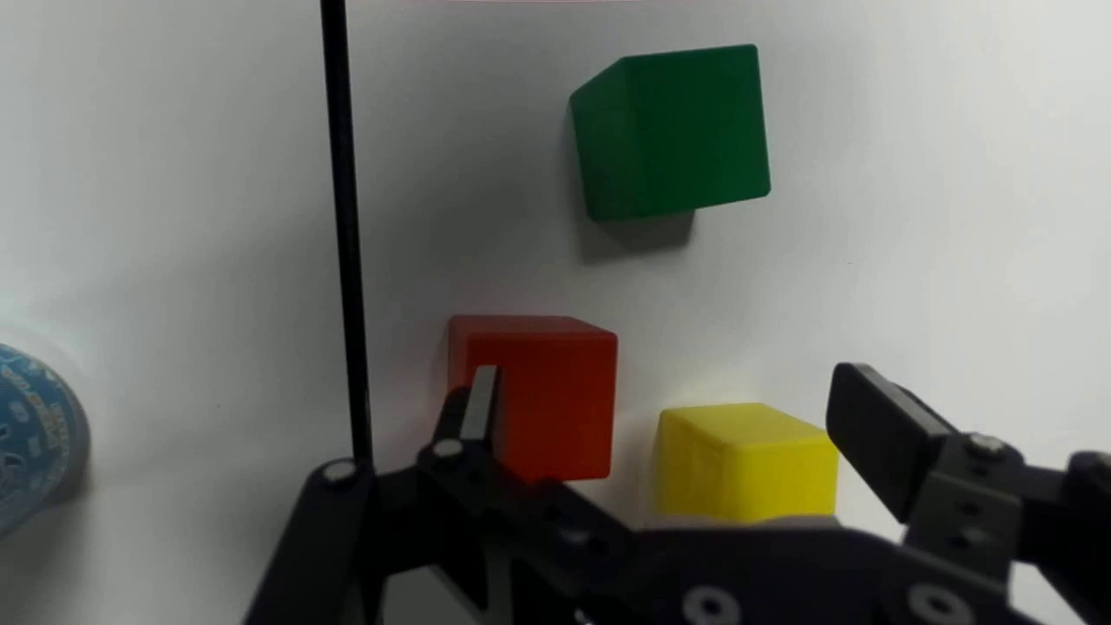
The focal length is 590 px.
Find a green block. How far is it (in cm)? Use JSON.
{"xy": [669, 109], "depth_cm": 18.6}
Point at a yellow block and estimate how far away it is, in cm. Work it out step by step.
Location: (746, 461)
Edges: (656, 459), (837, 466)
Size in pixels = √((837 - 656)² + (466 - 459)²) = 181 px
Physical size ≈ 6.9 cm
Depth = focal length · physical size / size in pixels = 590 · 6.9 / 181 = 22.5 cm
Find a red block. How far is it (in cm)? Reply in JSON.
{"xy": [553, 352], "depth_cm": 18.4}
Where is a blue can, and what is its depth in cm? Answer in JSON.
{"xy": [44, 428], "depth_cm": 17.4}
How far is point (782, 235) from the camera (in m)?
0.261
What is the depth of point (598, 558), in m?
0.080
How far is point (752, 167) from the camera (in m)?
0.197
